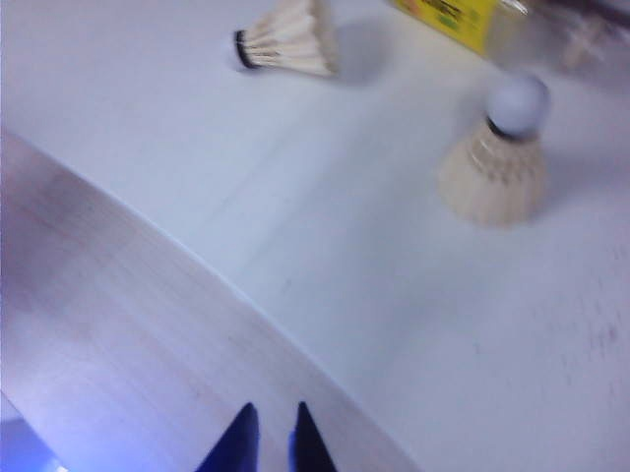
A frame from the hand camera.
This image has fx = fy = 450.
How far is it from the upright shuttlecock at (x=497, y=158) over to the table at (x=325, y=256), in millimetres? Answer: Approximately 111 mm
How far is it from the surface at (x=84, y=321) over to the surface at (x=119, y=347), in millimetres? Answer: Approximately 39 mm
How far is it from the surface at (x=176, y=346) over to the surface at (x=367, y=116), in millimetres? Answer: Approximately 213 mm
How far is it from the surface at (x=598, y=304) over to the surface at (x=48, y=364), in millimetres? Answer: Approximately 365 mm
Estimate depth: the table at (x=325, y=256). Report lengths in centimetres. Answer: Approximately 27 cm
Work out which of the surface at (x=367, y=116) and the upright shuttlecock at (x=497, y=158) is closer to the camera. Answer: The upright shuttlecock at (x=497, y=158)
